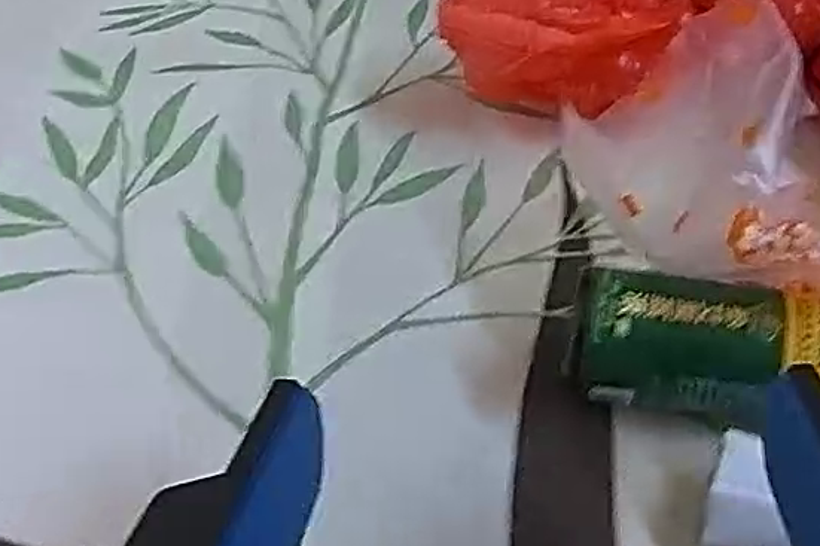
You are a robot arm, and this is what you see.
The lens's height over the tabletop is 142 millimetres.
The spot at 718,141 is 38 millimetres above the tabletop.
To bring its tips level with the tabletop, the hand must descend 27 millimetres.
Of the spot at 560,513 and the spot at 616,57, the spot at 616,57 is higher.
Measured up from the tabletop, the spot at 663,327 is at 22 millimetres.
